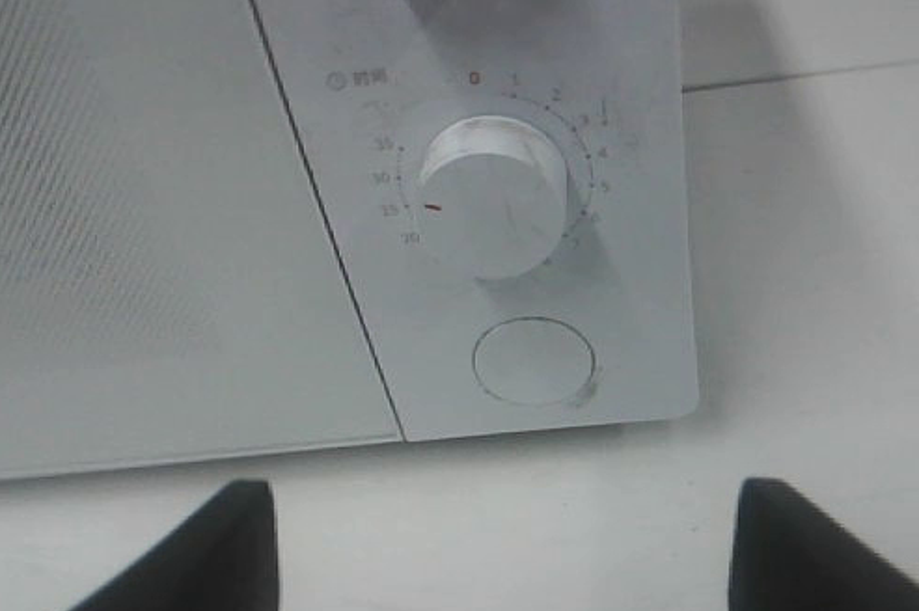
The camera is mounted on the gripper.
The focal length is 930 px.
Query: distance from camera to the round button at 532,358?
Result: approx. 26.7 centimeters
Query: Left/right offset of the round button at 532,358 with respect to the end effector?
Result: 1.2 centimeters right
